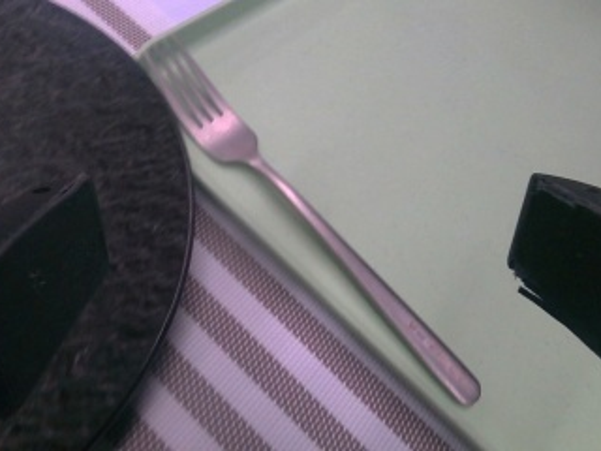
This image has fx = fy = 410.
[request] Tell me the distance between the point at (55, 51) and the fork near (346, 256). Use a full sentence.
[reply] Taking depth into account, the point at (55, 51) and the fork near (346, 256) are 5.8 inches apart.
[request] Report the depth value at the fork near (346, 256). Use a full sentence.
[reply] Relative to the camera, the fork near (346, 256) sits at a depth of 6.8 inches.
[request] What's the range from the camera to the point at (55, 51)? Use a full sentence.
[reply] Relative to the camera, the point at (55, 51) sits at a depth of 6.3 inches.
[request] what is distance of the point at (136, 403) to the camera
Use a full sentence.
[reply] The point at (136, 403) sits 5.3 inches from the camera.
[request] distance from camera to the point at (277, 59)? Use a full sentence.
[reply] From the lens, the point at (277, 59) is about 8.4 inches away.
[request] Depth order question: does the point at (307, 151) come after the point at (237, 367) going away from the camera?
[reply] yes
[request] From where this photo was taken, how far away is the point at (431, 250)? Use a full sentence.
[reply] The camera is separated from the point at (431, 250) by 7.4 inches.
[request] Estimate the camera's range to the point at (215, 17). Use a full sentence.
[reply] From the lens, the point at (215, 17) is about 8.1 inches away.
